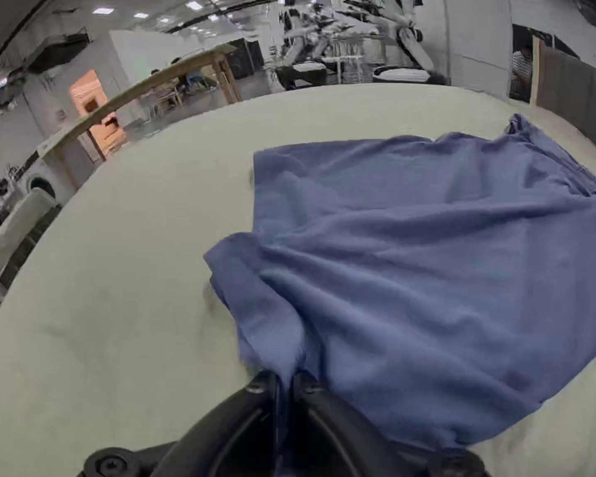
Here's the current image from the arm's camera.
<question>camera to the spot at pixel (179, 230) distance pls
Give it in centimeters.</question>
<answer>23.3</answer>
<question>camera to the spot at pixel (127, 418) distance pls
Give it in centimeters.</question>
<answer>9.6</answer>
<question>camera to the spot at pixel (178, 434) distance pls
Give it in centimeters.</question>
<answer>9.1</answer>
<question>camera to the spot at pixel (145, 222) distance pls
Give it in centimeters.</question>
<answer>26.6</answer>
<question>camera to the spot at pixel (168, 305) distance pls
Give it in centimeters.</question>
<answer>16.2</answer>
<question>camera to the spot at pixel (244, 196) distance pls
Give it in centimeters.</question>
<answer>24.8</answer>
